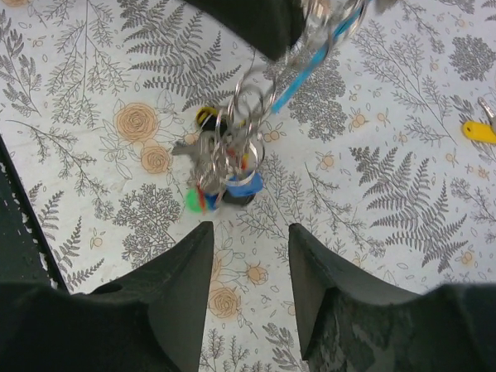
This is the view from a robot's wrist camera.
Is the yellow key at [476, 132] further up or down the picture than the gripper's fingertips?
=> The yellow key at [476, 132] is further up in the picture.
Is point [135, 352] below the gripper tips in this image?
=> Yes.
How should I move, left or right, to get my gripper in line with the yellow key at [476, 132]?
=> Horizontally, the yellow key at [476, 132] is offset from the gripper to the right.
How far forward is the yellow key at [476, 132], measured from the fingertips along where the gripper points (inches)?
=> Only counting the approach direction, the yellow key at [476, 132] is forward of the fingertip plane by 7.7 in.
